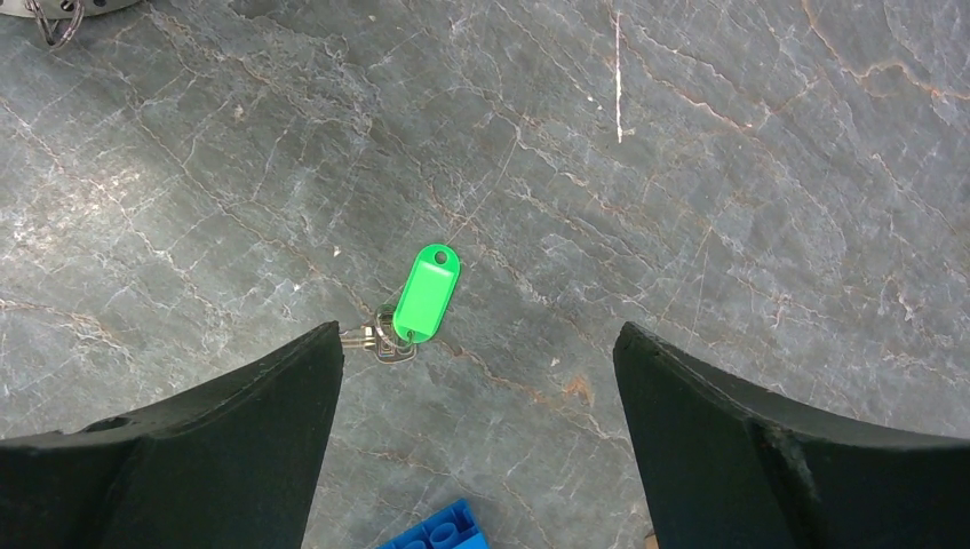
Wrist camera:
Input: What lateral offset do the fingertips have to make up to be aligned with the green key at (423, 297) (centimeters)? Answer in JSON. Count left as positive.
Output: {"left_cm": 2.6}
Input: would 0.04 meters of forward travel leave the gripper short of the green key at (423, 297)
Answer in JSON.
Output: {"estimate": true}
